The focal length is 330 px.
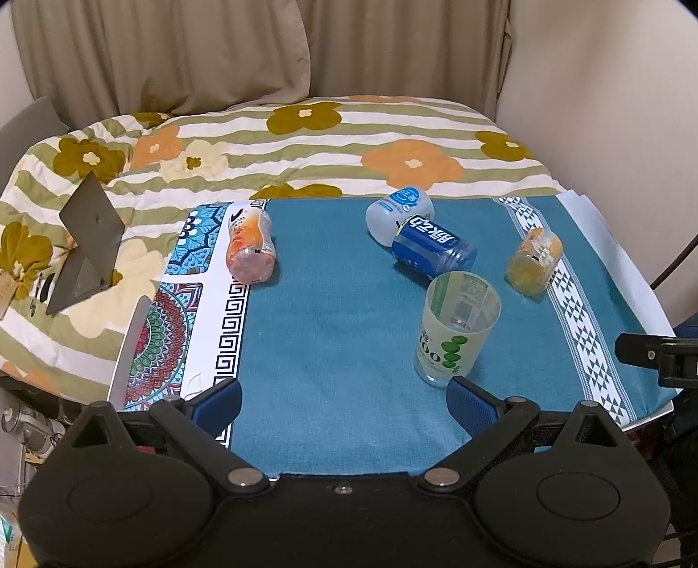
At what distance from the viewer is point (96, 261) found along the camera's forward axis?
58.6cm

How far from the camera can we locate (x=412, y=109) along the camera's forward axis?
1.128m

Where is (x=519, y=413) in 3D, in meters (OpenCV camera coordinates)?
(0.051, 0.038, 0.084)

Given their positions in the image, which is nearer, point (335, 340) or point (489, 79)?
point (335, 340)

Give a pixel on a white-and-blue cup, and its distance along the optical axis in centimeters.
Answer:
[397,214], 39.6 centimeters

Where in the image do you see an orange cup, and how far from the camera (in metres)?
(250,247), 0.360 metres

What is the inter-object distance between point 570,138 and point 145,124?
1712 millimetres

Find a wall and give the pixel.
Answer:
(617, 106)

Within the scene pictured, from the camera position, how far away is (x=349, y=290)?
1.290 feet

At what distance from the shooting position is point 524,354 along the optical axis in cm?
33.7

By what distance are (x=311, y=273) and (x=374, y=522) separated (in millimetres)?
370

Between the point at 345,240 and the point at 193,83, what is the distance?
1.307m

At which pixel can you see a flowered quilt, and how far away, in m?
[306,142], 0.972 m

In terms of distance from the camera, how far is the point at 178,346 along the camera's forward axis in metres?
0.341

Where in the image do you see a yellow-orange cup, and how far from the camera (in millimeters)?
(534, 261), 354 millimeters

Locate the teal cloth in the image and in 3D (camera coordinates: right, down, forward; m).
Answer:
(333,334), at (-0.017, 0.054, 0.356)

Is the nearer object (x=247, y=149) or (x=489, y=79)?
(x=247, y=149)

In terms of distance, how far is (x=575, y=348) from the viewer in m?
0.339

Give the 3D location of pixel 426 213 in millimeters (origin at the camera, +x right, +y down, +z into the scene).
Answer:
(100, -91, 417)

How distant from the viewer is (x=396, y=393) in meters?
0.314

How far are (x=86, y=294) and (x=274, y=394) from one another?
60.6cm

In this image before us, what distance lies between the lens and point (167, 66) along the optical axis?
108.3 centimetres

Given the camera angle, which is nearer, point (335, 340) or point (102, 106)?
point (335, 340)
